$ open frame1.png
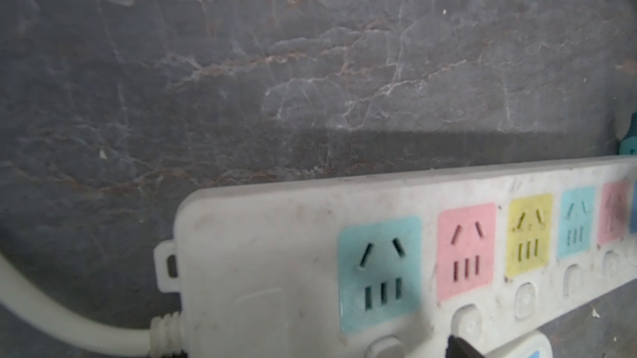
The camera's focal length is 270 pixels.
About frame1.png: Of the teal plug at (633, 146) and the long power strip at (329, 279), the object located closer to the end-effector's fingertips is the long power strip.
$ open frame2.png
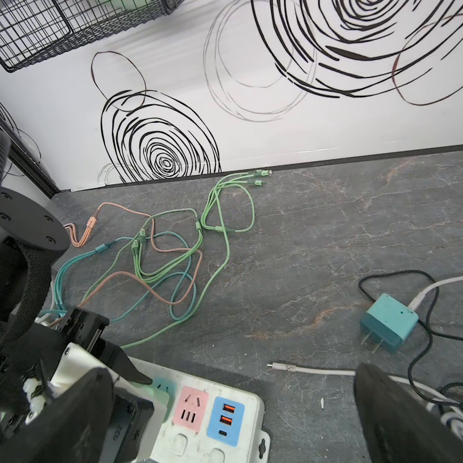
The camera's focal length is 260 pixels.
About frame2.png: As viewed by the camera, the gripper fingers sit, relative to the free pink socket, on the right.
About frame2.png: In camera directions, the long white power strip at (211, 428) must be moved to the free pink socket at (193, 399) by 2.2 cm to the left, 1.4 cm up and 2.2 cm forward.
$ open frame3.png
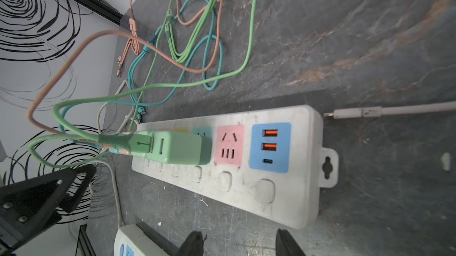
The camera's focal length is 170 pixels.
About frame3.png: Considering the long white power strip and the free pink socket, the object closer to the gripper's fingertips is the long white power strip.
